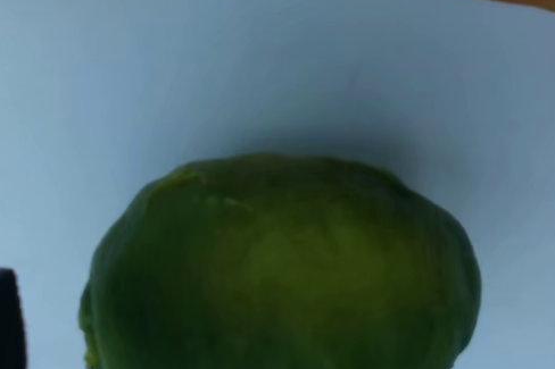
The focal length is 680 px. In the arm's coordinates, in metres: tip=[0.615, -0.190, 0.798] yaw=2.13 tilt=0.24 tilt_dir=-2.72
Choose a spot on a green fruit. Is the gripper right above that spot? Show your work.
Green fruit: pixel (279, 276)
Going straight down, the gripper lands at: (292, 270)
Gap right in the image ~ -0.003 m
Gap up in the image ~ -0.001 m
Image right, in the arm's axes = (cos(yaw), sin(yaw)) = (cos(2.13), sin(2.13)) = (-0.531, 0.848)
Image up, in the arm's axes = (-sin(yaw), cos(yaw)) = (-0.848, -0.531)
Move = gap right * image right + gap up * image up = -0.003 * (-0.531, 0.848) + (-0.001) * (-0.848, -0.531) = (0.002, -0.002) m
New position = tip + move = (0.615, -0.190) + (0.002, -0.002) = (0.617, -0.192) m
Length of the move = sqrt(0.002**2 + (-0.002)**2) = 0.003 m
Lined up (within 0.02 m)? 0.003 < 0.02, so yes
